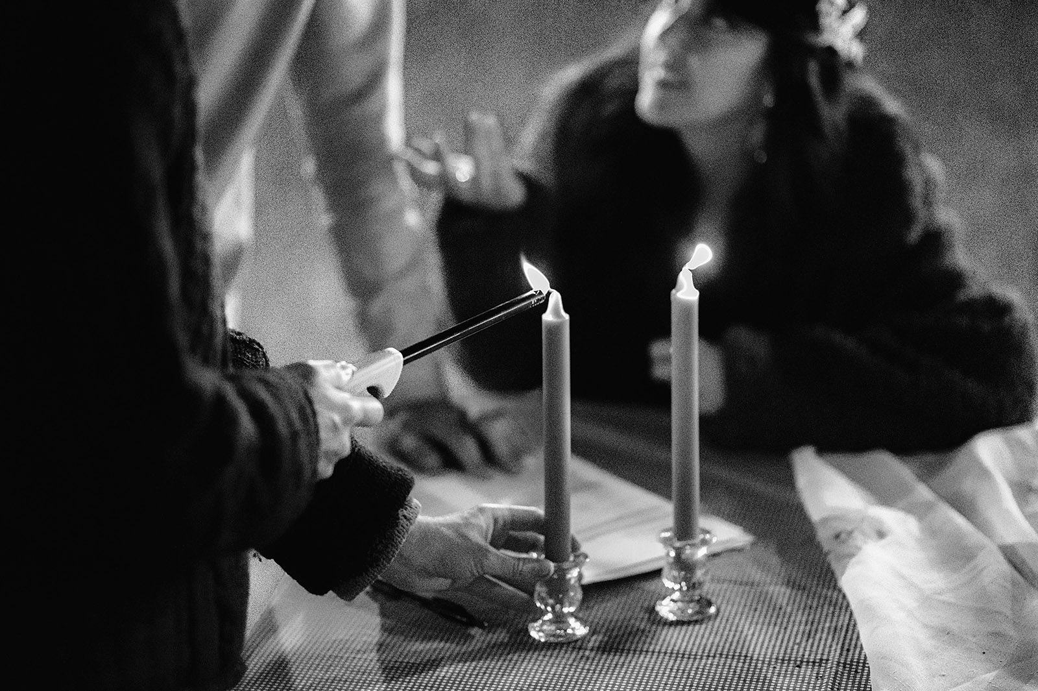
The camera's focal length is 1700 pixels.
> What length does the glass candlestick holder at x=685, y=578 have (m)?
0.07
